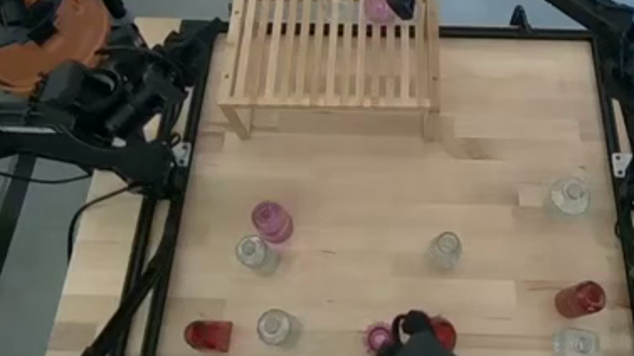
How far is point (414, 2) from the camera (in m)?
0.835
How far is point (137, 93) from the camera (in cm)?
69.3
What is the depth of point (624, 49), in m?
0.771
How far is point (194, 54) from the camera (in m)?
0.698
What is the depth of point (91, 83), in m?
0.664
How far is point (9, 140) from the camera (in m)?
0.843
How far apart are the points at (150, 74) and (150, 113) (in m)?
0.109
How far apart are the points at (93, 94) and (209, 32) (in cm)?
16.0
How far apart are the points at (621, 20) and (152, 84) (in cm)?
60.0
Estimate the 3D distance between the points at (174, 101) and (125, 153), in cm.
35.0
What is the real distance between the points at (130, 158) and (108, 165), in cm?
3.7
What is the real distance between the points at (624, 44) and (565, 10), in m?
0.112
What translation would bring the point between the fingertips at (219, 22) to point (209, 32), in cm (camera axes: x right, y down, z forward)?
-1.1, 1.4, -0.8
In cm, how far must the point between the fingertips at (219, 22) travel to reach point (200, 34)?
2.9
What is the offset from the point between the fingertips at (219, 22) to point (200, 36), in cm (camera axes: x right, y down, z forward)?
-2.0, 1.9, -1.1
